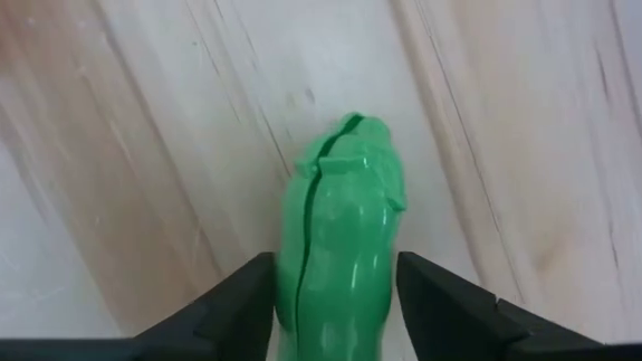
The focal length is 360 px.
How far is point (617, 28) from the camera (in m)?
0.117
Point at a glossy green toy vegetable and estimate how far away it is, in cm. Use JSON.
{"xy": [344, 201], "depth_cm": 8.4}
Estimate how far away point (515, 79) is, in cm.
11.5
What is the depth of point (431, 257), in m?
0.118
